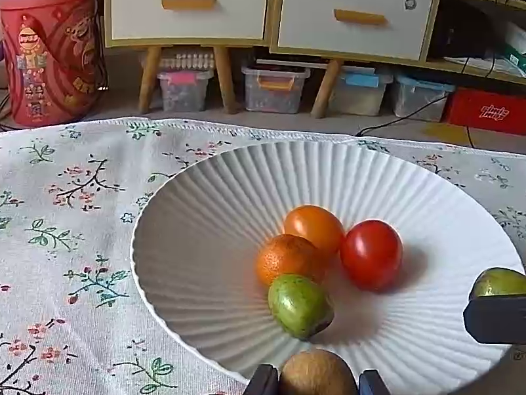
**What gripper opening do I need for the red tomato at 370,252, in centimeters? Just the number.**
3.5

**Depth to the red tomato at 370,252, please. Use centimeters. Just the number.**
26.4

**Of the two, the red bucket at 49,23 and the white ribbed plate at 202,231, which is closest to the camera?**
white ribbed plate

